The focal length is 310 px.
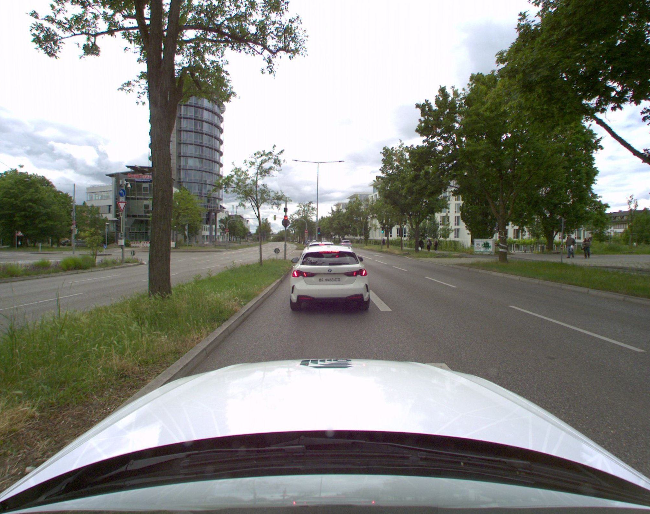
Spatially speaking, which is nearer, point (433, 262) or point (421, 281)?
point (421, 281)

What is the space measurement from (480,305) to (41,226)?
60.9 metres

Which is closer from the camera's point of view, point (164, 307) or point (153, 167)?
point (164, 307)

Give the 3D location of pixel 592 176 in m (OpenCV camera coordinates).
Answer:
(23.97, -7.18, 27.98)

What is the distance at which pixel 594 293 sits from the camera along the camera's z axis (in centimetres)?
868

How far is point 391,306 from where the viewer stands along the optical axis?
7387mm

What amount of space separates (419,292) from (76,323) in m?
8.02

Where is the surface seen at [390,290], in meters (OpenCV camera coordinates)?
(2.04, 1.02, 9.94)

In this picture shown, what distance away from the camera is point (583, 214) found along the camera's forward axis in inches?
1146

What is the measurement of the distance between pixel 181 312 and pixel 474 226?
32.1m

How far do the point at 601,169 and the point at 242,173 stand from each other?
33346 mm

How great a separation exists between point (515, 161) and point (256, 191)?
14.0 m

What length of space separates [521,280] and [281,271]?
9.52 m

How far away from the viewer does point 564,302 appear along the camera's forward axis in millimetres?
7743

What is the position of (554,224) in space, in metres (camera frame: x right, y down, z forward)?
(21.88, -3.10, 29.90)

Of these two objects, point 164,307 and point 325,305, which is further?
point 325,305

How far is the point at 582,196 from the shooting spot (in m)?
29.3

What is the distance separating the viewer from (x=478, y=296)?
8.63 m

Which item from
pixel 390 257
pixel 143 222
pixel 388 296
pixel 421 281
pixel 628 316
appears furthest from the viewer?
pixel 143 222

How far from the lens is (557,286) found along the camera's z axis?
1001cm

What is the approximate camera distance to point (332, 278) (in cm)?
673

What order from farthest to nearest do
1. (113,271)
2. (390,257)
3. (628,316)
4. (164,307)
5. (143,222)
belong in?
1. (143,222)
2. (390,257)
3. (113,271)
4. (628,316)
5. (164,307)

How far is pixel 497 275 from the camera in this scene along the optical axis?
13.4m
